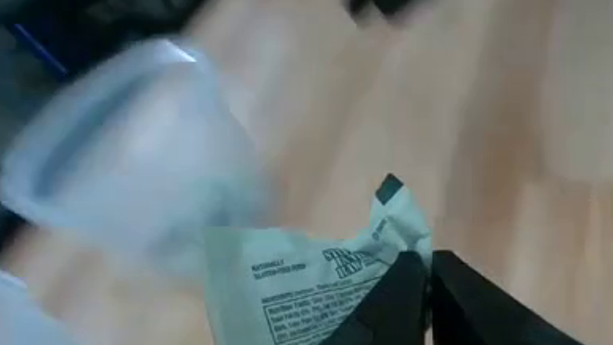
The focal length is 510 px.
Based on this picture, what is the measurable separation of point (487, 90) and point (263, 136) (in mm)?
143

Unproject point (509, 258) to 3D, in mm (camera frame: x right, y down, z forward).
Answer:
(80, 34, 192)

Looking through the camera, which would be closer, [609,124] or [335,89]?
[609,124]

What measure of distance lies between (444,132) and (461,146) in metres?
0.016

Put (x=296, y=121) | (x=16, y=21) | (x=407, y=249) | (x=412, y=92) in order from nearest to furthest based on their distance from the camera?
(x=407, y=249), (x=412, y=92), (x=296, y=121), (x=16, y=21)

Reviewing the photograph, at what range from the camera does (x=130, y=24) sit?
1.718 feet

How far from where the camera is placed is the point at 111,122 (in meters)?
0.291

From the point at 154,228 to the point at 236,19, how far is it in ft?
0.988

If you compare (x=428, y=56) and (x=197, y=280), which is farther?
(x=428, y=56)

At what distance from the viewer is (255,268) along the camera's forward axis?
116mm

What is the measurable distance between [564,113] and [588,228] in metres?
0.066

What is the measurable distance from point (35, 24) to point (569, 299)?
3.250m

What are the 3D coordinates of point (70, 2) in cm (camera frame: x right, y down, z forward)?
(-126.7, -92.7, 303.4)

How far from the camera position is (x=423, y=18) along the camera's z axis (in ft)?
1.105

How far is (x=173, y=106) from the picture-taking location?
286mm

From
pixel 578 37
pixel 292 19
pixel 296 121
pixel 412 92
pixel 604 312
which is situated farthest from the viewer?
pixel 292 19

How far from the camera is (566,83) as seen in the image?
9.30 inches

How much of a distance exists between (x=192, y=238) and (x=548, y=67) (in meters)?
0.195

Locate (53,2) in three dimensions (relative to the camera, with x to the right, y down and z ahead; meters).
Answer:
(-1.329, -0.905, 2.975)

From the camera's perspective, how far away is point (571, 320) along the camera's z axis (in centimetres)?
16.4

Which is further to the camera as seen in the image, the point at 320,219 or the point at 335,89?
the point at 335,89

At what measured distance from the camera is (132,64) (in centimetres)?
27.9

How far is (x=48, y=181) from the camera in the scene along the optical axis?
0.840 feet
